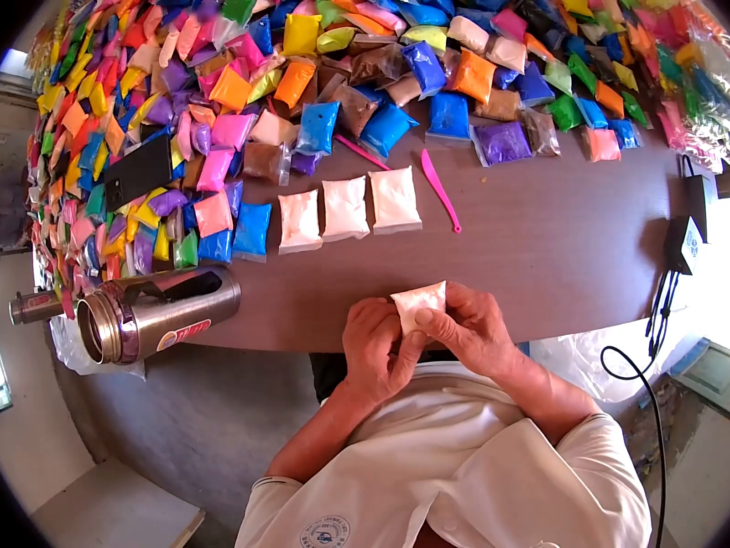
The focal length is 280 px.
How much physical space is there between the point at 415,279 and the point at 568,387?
244mm

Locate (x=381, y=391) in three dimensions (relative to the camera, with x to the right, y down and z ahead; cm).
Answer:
(1.7, 12.5, 28.1)

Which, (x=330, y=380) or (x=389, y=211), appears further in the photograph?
(x=330, y=380)

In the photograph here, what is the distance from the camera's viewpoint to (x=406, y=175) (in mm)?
298

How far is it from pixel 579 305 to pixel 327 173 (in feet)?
1.237

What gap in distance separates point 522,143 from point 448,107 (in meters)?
0.100

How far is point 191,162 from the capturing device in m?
0.324

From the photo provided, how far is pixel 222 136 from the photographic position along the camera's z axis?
0.307 m

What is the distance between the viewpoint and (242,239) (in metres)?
0.332

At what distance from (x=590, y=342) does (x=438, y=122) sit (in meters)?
0.604

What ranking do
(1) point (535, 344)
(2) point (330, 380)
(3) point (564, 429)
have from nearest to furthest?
(3) point (564, 429)
(2) point (330, 380)
(1) point (535, 344)

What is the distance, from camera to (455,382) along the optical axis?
13.73 inches

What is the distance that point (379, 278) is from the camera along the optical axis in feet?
1.077

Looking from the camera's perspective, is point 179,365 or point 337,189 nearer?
point 337,189

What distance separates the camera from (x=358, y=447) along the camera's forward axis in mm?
293

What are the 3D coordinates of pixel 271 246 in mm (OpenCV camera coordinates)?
(-117, -33, 335)

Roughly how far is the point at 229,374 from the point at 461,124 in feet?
4.320

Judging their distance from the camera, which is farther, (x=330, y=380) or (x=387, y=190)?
(x=330, y=380)

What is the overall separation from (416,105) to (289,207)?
0.202 m

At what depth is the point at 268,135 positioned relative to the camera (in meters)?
0.312

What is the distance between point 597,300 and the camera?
291 millimetres

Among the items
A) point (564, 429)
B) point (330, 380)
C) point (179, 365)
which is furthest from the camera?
point (179, 365)

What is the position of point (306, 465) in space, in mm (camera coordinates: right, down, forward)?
(-81, 255, 305)
